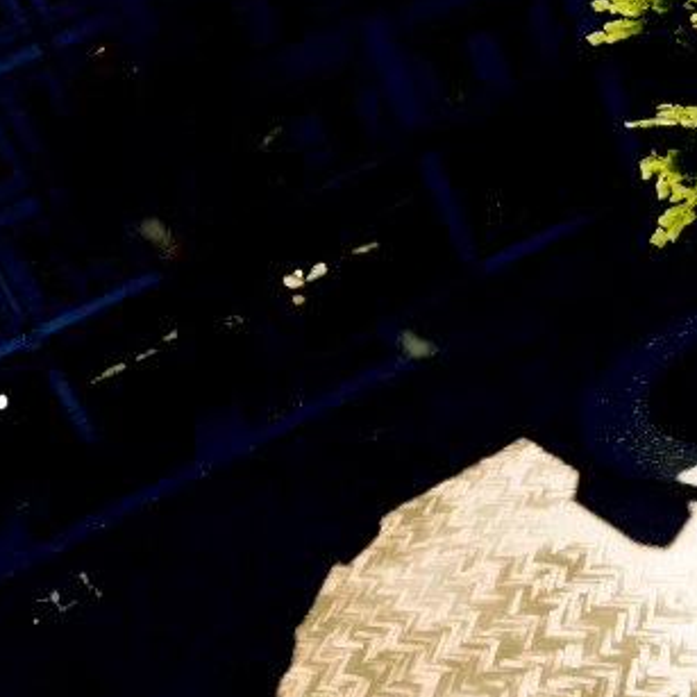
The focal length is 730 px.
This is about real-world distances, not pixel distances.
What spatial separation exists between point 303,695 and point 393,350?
9.37 meters

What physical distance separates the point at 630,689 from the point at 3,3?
1702 centimetres

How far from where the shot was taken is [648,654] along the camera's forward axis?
23.0 ft

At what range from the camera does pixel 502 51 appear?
18.2 meters

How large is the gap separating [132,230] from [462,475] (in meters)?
10.1

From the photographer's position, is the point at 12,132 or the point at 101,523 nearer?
the point at 101,523

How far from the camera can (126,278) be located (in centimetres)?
1726

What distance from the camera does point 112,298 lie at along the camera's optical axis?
16910 mm

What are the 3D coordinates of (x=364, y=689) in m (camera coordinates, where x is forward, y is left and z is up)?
(8.00, -0.14, -3.57)

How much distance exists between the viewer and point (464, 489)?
10.7 m

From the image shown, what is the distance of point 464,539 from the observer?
9.62m

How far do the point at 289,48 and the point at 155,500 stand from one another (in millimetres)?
10668

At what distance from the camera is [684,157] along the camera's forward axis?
6586 millimetres

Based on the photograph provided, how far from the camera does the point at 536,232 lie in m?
20.2

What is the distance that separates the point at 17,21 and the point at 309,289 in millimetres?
9098

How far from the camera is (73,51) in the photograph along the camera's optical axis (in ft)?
51.6

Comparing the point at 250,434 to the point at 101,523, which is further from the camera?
the point at 250,434

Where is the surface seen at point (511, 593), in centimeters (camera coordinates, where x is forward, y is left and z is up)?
(841, -178, -268)

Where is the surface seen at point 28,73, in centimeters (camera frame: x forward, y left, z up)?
(1559, 726, 624)

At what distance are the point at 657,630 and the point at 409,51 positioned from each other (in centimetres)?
1438
